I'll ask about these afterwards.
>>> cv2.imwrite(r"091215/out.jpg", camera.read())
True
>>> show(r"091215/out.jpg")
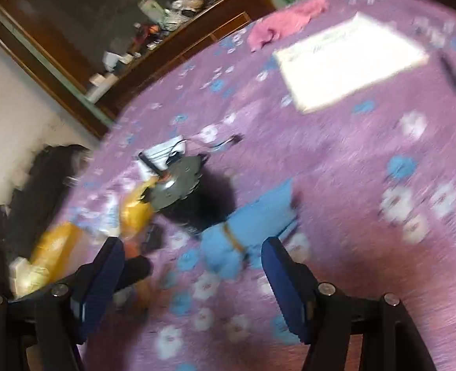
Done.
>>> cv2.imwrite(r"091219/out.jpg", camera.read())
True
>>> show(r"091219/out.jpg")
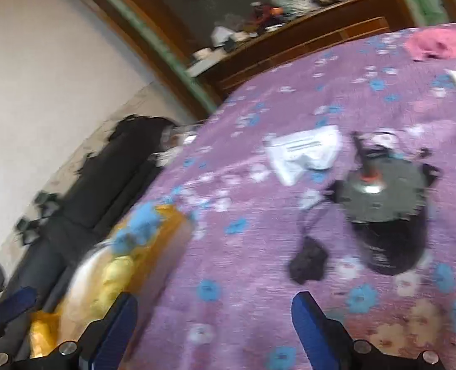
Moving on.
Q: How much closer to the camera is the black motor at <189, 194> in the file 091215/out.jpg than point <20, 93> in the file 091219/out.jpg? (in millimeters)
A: 941
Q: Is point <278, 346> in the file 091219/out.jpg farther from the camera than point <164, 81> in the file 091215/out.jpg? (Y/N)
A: N
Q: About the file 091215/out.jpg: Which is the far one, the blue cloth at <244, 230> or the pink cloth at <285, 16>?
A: pink cloth
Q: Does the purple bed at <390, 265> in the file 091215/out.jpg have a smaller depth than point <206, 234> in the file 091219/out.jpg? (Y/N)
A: Y
